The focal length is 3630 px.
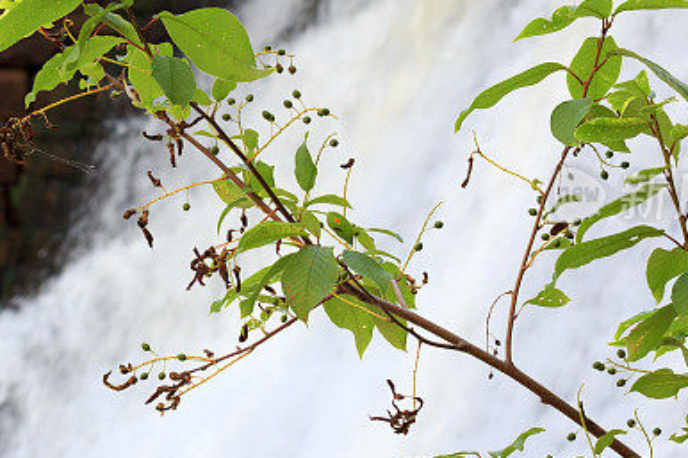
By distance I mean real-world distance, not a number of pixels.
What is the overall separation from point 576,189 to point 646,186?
4055 millimetres

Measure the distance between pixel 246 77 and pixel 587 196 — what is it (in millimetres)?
4269

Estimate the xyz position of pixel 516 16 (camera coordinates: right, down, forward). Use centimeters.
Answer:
(41, -50, 856)

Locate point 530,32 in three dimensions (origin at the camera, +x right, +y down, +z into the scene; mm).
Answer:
(135, -142, 2635)

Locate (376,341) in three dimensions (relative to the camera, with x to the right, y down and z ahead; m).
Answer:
(0.07, 0.23, 7.51)

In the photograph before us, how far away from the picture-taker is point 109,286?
932cm

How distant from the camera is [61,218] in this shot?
32.0 feet

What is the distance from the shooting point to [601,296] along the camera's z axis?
255 inches

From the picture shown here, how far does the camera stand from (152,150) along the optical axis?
966 cm

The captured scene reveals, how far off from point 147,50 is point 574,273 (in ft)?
13.2

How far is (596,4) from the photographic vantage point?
2.54m

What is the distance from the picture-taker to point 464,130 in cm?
825

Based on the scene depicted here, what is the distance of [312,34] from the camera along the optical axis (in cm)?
989

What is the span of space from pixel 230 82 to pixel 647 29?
468 centimetres

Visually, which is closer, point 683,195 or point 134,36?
point 134,36

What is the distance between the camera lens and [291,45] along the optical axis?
10053mm

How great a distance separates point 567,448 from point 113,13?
3.44m

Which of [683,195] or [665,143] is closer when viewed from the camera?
[665,143]

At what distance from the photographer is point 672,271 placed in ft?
9.15

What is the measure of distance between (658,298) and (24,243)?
6989 millimetres
